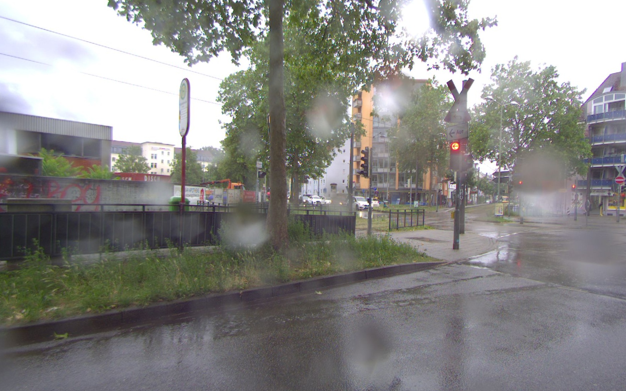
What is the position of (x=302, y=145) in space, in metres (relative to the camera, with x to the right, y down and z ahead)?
(-0.94, -4.63, 33.53)

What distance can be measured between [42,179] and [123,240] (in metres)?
10.5

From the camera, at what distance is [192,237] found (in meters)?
7.56

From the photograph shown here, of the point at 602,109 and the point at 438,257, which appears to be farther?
the point at 602,109

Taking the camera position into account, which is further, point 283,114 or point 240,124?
point 240,124

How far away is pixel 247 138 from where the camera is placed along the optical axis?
31.7m

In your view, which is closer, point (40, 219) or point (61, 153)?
point (40, 219)

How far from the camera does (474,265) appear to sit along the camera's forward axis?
759 centimetres

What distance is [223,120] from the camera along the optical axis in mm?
26784

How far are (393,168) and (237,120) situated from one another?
4559 centimetres

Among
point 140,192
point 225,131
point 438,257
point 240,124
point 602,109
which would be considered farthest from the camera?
point 602,109

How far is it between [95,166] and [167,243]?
484 inches

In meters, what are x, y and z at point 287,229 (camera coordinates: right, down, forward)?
(-0.53, 0.70, 7.48)

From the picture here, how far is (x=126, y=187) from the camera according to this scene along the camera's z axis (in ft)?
56.9

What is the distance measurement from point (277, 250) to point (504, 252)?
35.4 metres

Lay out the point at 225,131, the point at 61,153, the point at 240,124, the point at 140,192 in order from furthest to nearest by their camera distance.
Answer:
the point at 225,131 > the point at 240,124 > the point at 61,153 > the point at 140,192

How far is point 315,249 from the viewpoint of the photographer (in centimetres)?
744

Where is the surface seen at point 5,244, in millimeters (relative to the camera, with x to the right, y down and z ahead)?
(-4789, 742, 5589)

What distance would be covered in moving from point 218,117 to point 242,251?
21.9 metres

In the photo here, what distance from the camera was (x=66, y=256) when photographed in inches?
225

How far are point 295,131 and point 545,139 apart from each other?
26.6 metres

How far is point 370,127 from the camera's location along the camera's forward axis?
66.8 meters

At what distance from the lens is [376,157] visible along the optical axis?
219ft
